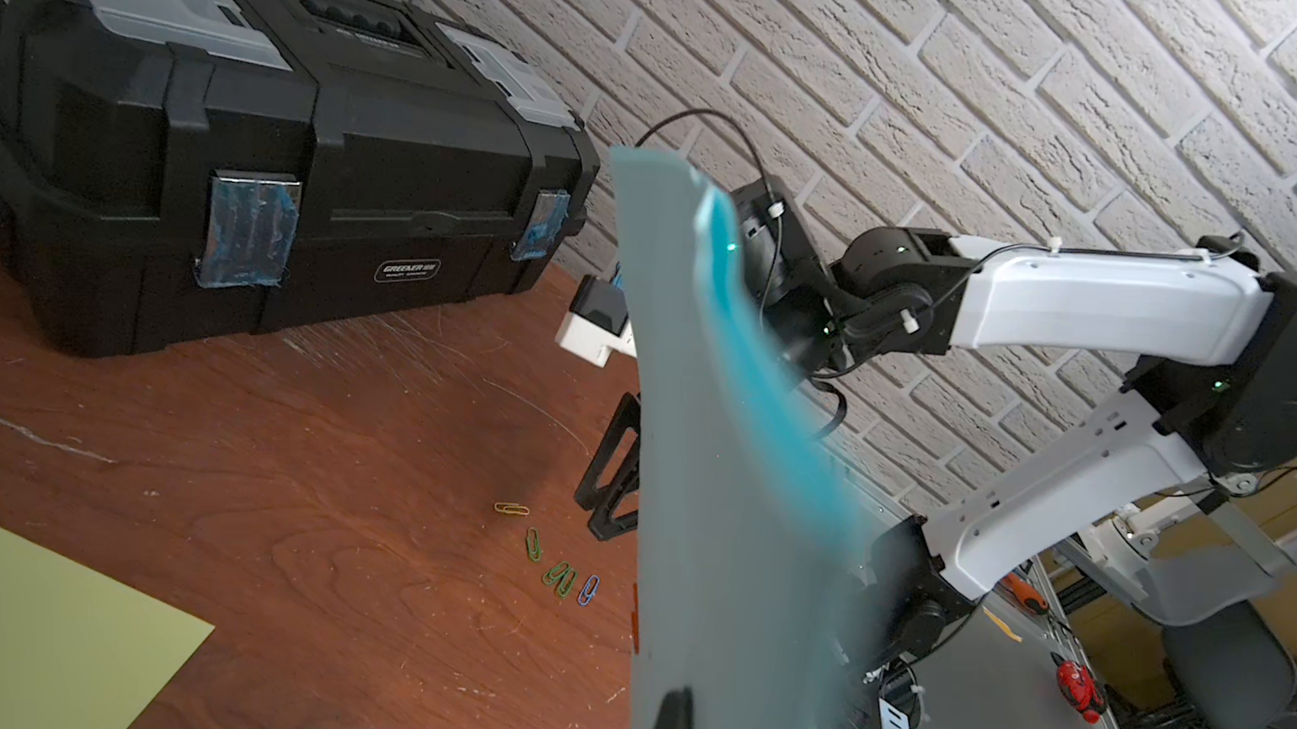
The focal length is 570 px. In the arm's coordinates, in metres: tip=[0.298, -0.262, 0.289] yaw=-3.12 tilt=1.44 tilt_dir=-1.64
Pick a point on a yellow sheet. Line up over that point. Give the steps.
Yellow sheet: pixel (39, 651)
Spot straight below the gripper: below the image
Gap right in the image ≈ -0.168 m
Gap up in the image ≈ 0.091 m
Image right, in the arm's axes = (cos(yaw), sin(yaw)) = (cos(-3.12), sin(-3.12)) = (-1.000, -0.022)
Image up, in the arm's axes = (-sin(yaw), cos(yaw)) = (0.022, -1.000)
Move = gap right · image right + gap up · image up = -0.168 · (-1.000, -0.022) + 0.091 · (0.022, -1.000) = (0.170, -0.087) m
Target = tip + move = (0.298, -0.262) + (0.170, -0.087) = (0.468, -0.349) m
Length of the move = √(0.170² + (-0.087)²) = 0.191 m
Lined up already (within 0.02 m)? 0.191 ≥ 0.02, so no
